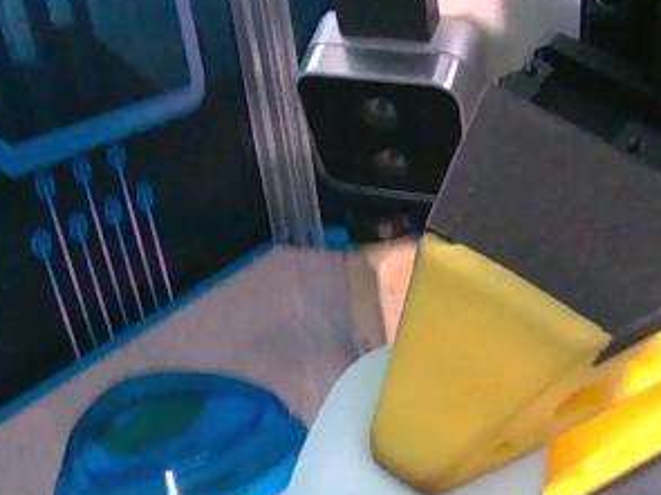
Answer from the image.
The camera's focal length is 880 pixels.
The z-distance from the camera to pixel column 518, row 384 is 127 mm.
The 3D distance between pixel column 449, row 281 and pixel column 25, row 14 comes to 580 mm.
Straight-line distance, pixel column 525, row 245 to pixel column 541, row 222: 5 mm.
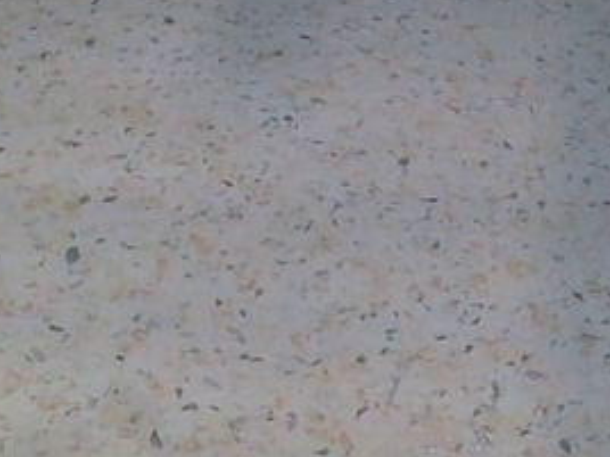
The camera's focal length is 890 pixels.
The z-distance from the camera to pixel column 451, row 169 is 256 mm.
The 3D distance between pixel column 76, row 294 and pixel column 451, row 169 comes to 110 mm.
Straight-line distance, pixel column 44, row 405 to pixel column 592, row 198: 158 mm.
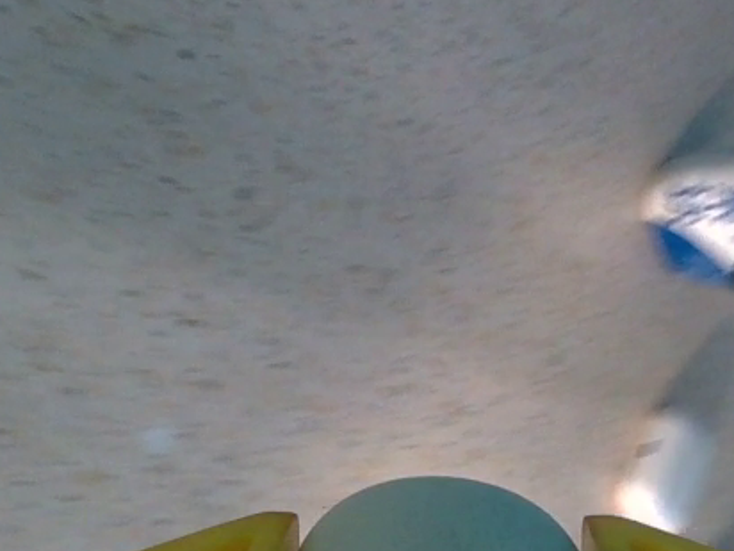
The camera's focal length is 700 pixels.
The z-distance from the camera to pixel column 415, row 452 is 244 mm.
The 3D distance between pixel column 460, row 195 and pixel column 73, row 271 comes to 131 mm.
Straight-line distance, pixel column 526, row 252 to pixel column 250, row 478: 136 mm.
